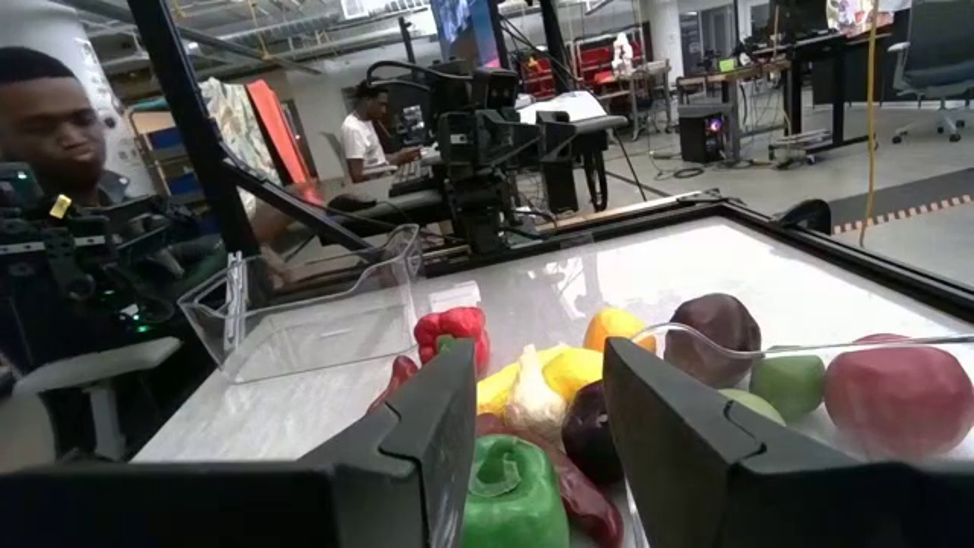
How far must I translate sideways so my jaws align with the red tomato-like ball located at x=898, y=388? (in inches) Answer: right: 8.4
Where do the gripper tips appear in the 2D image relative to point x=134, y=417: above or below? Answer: above
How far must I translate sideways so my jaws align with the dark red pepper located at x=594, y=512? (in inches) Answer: right: 1.7
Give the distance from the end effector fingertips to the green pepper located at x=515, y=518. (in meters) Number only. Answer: 0.133
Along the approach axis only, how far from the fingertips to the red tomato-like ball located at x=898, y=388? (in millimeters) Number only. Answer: 138
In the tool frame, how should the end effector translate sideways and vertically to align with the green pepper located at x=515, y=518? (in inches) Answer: left: 0.1, down: 4.5
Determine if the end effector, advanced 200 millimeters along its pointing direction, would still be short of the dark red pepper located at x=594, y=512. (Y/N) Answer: N
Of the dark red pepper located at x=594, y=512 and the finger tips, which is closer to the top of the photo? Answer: the finger tips
